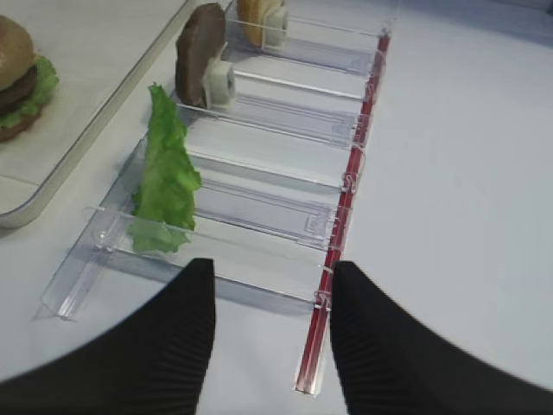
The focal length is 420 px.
**Give me the depth of the surface at [310, 203]. (in centimetres)**
roughly 34.9 centimetres

**Given the surface at [376, 89] and the surface at [372, 333], return the one closer to the camera.**
the surface at [372, 333]

**Estimate the true distance between the surface at [172, 248] and the surface at [510, 239]. (in centimetres)**
roughly 26.0 centimetres

**What's the depth of the surface at [172, 248] in this frame? (in centimetres)**
roughly 29.8 centimetres

